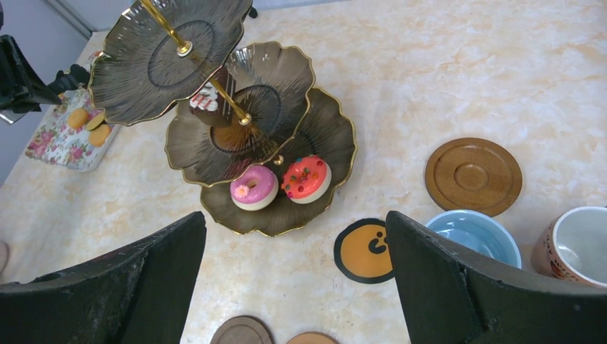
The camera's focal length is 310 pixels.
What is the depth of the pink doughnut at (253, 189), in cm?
43.3
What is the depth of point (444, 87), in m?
0.461
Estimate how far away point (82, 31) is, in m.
0.831
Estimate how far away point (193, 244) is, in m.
0.130
